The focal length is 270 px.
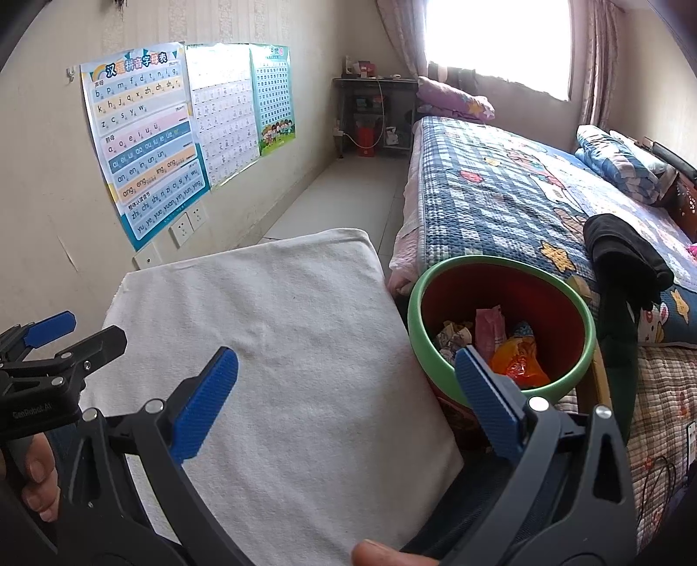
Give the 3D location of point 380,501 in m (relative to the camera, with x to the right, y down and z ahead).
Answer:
(0.034, 0.229, 0.195)

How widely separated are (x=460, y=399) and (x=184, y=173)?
0.962 metres

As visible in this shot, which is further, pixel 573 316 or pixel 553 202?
pixel 553 202

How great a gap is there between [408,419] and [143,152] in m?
0.892

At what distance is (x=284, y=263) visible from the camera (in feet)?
1.538

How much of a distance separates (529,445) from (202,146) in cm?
106.4

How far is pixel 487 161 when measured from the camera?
2.770 feet

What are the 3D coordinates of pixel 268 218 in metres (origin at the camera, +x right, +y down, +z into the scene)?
(-0.412, -0.291, 1.356)

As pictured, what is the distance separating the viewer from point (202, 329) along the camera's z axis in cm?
36.1

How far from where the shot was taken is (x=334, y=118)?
1991 mm

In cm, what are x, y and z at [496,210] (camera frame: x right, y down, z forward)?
(34.1, -14.5, 53.3)

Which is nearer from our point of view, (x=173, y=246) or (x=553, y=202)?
(x=553, y=202)

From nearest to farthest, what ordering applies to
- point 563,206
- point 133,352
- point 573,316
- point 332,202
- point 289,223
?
1. point 573,316
2. point 133,352
3. point 563,206
4. point 289,223
5. point 332,202

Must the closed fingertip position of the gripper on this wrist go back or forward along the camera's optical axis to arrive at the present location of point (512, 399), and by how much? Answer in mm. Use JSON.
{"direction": "back", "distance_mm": 62}

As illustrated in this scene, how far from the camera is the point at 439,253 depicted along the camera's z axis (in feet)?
1.344

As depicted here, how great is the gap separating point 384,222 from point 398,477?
1293mm

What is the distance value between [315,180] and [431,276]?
166.5cm

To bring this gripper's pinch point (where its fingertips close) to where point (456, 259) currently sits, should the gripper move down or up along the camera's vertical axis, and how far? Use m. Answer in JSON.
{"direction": "up", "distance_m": 0.058}

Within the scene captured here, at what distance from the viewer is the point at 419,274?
1.331 ft

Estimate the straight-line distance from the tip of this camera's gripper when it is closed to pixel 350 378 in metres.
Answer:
0.201

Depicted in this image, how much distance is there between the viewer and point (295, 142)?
147.6cm

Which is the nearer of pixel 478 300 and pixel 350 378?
pixel 350 378

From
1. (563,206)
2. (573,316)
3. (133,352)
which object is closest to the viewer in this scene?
(573,316)

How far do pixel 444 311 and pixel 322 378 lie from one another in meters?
0.219

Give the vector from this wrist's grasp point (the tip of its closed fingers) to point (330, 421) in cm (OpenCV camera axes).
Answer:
(-1.9, 12.8, 13.8)

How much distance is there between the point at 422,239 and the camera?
44.5 cm

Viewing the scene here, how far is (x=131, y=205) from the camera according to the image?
1.855ft
